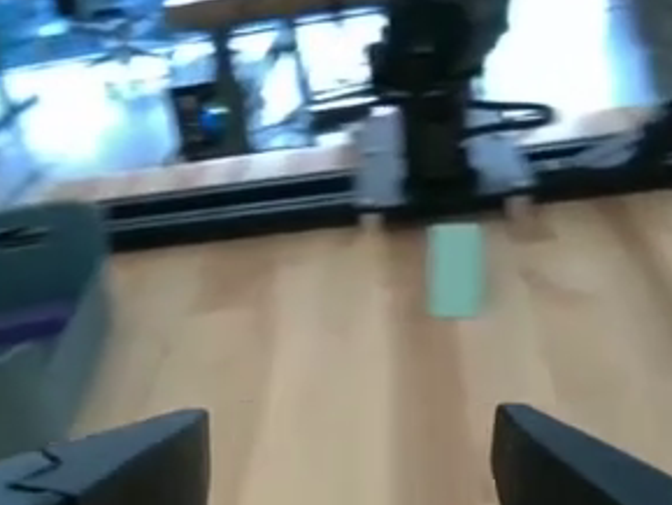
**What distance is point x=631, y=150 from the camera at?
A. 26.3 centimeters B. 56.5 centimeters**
B

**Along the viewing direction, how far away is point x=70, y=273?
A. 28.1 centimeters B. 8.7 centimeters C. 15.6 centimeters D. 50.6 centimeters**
D

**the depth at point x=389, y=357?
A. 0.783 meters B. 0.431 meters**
B

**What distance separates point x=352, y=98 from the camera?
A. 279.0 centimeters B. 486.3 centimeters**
A

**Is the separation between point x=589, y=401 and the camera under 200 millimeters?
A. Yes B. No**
B

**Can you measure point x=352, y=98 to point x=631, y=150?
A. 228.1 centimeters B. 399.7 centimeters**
A

